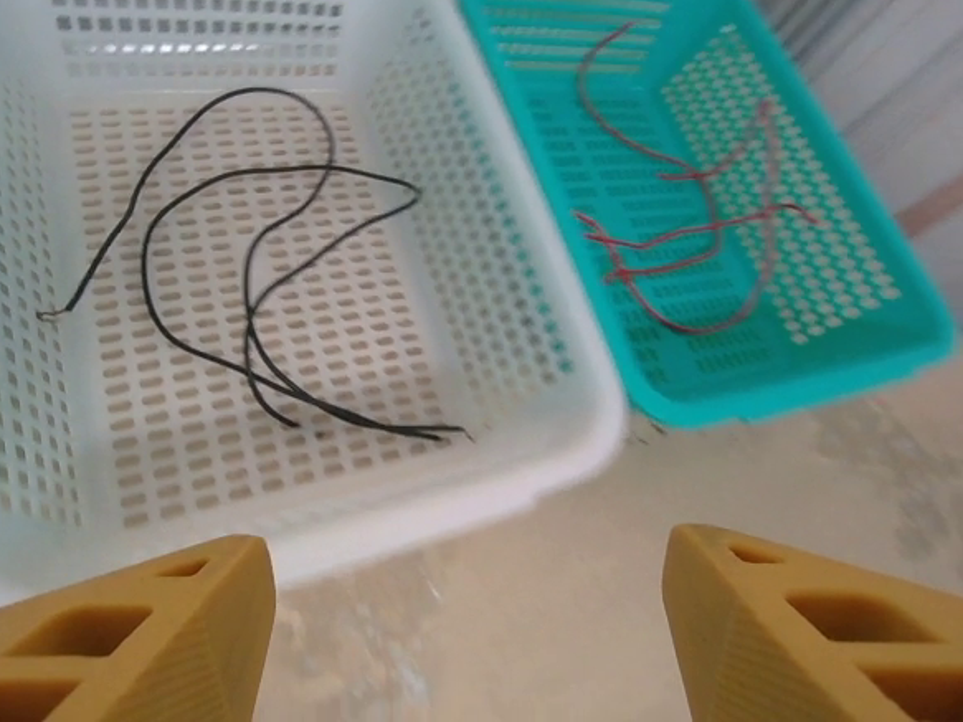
<question>Would the gripper still be short of the teal basket seen at (851, 316) after advancing 0.17 m in the direction it points?</question>
<answer>yes</answer>
<question>hmm, the white basket seen at (98, 450)... left of my hand or right?</question>
<answer>Left, no doubt.</answer>
<question>Horizontal alignment with the teal basket seen at (851, 316) requires moving which way, left or right?</question>
<answer>Looks like right.</answer>
